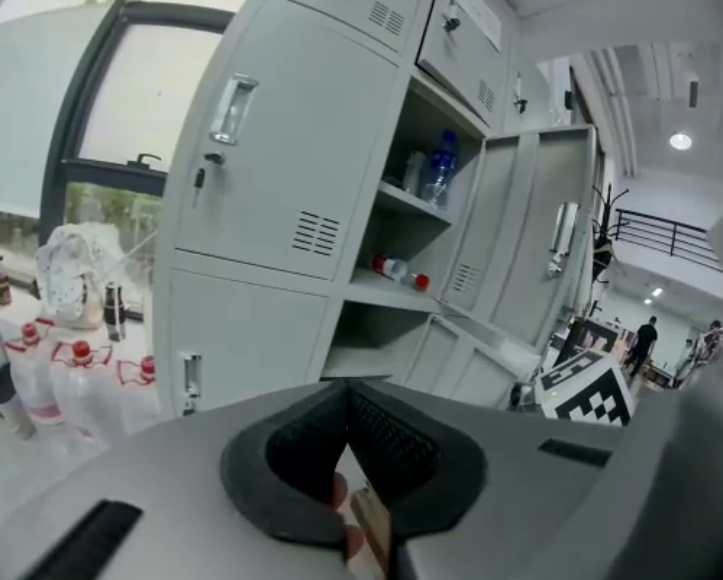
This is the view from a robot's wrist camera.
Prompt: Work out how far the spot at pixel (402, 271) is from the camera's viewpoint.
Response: 64.3 cm.

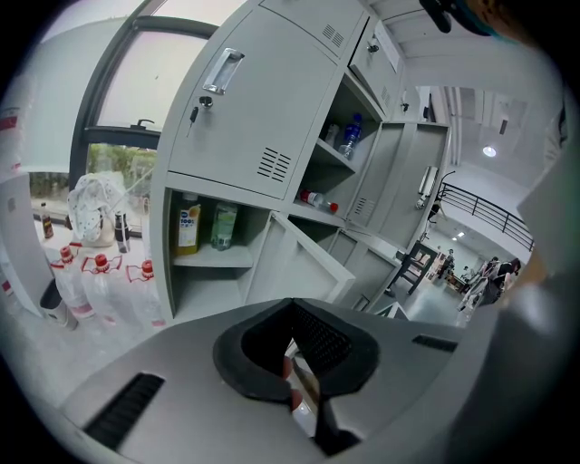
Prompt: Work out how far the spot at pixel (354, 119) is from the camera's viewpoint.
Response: 44.8 cm.

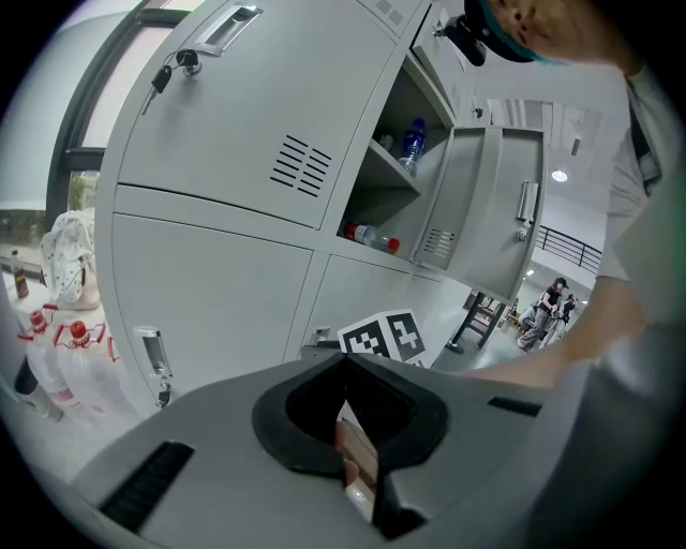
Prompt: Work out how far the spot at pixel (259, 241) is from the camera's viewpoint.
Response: 18.7 cm.

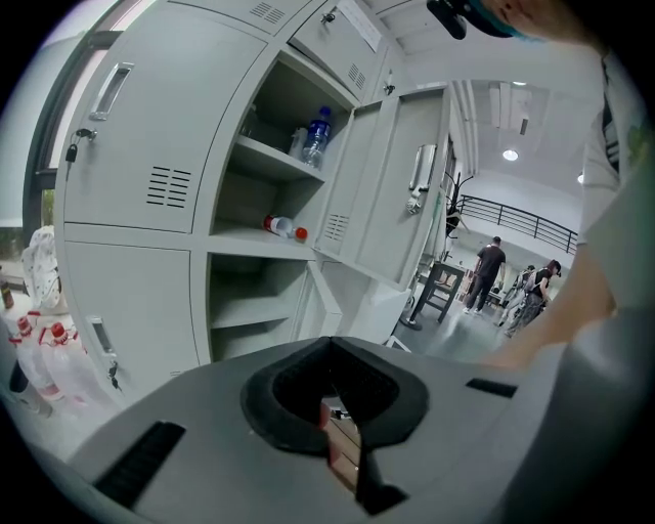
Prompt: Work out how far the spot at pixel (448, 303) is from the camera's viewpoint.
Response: 171.4 cm.

